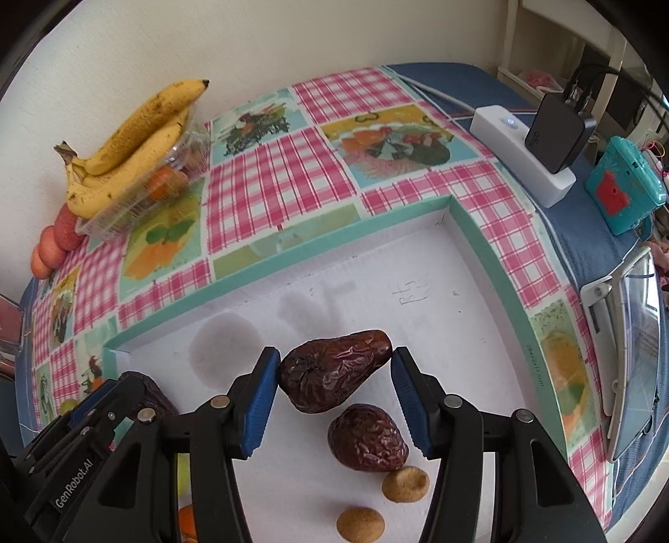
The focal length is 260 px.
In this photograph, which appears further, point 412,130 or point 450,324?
point 412,130

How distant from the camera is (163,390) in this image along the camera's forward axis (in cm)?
15.1

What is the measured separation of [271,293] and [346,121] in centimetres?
19.1

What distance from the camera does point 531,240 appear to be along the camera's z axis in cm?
14.7

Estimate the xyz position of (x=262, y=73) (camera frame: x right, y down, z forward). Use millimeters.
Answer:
(-94, -283, 242)

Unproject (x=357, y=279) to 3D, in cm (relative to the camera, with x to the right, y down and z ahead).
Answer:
(1.5, -0.5, 15.6)

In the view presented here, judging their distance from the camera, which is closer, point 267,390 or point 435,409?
point 435,409

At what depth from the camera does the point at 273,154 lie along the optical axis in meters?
0.216

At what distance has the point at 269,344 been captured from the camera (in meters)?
0.151

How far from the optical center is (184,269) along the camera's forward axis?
0.178 meters

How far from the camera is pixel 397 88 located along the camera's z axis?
234 millimetres

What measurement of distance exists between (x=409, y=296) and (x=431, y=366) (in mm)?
43

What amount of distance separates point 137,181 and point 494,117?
1.108 feet

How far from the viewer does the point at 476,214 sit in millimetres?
157

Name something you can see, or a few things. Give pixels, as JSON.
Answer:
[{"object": "tablet screen", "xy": [640, 334]}]

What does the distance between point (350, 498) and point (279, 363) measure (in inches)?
3.73

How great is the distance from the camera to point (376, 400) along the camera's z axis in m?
0.131
